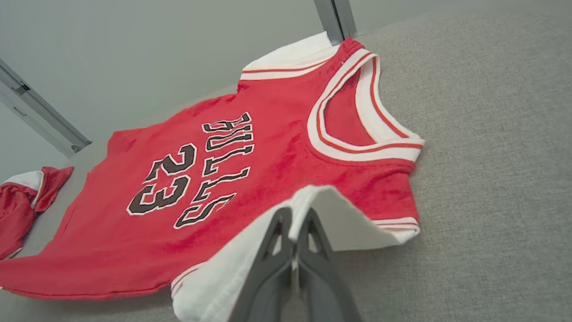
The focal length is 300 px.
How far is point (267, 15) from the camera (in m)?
0.74
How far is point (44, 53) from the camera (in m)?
0.89
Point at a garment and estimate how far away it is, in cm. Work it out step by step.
Position in the image: (296, 143)
Endpoints: (42, 298), (393, 119)
Span in pixels = sqrt((393 - 42)^2 + (298 - 119)^2) = 394 px
Actual span: about 35.5 cm
Depth = focal length * actual span / span in pixels = 300 * 35.5 / 394 = 27.0 cm
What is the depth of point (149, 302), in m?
0.26
